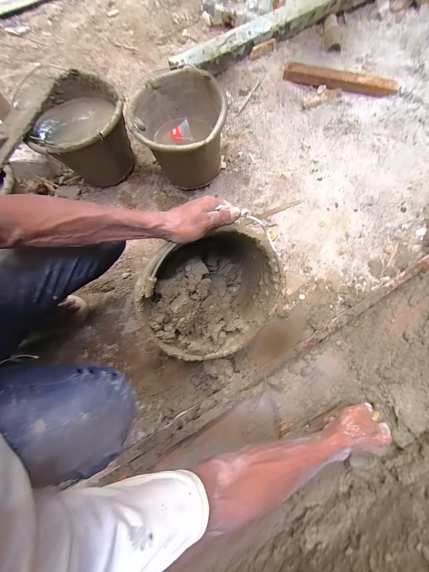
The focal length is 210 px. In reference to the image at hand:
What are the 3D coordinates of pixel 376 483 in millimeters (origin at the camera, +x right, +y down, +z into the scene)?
(346, 422, 442)

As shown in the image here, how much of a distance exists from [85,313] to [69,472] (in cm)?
49.8

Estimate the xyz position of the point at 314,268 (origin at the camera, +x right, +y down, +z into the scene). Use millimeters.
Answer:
(309, -55, 637)

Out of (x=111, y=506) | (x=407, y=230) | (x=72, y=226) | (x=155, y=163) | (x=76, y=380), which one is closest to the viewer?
(x=111, y=506)

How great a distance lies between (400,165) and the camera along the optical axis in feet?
2.39

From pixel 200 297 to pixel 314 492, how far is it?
0.50 meters

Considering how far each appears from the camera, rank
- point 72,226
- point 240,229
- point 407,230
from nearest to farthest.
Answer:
point 72,226 → point 240,229 → point 407,230

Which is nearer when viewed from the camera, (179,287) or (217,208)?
(217,208)

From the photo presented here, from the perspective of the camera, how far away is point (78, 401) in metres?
0.25

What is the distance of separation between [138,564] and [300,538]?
0.40 meters

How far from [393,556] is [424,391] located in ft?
1.02

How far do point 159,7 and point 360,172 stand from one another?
1.39 meters

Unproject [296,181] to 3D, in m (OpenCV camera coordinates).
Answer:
(0.286, -0.365, 0.724)

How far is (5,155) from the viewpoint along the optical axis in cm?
56.6

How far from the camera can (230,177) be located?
755mm

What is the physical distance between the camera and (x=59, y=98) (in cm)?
66.2

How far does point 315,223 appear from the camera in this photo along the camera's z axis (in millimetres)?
675

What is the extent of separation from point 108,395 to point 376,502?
55.1 cm

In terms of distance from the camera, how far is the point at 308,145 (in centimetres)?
79.5

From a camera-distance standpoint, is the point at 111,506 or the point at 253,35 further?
the point at 253,35

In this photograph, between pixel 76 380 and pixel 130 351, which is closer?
pixel 76 380

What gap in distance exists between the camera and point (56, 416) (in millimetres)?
237

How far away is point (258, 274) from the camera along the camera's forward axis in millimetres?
473
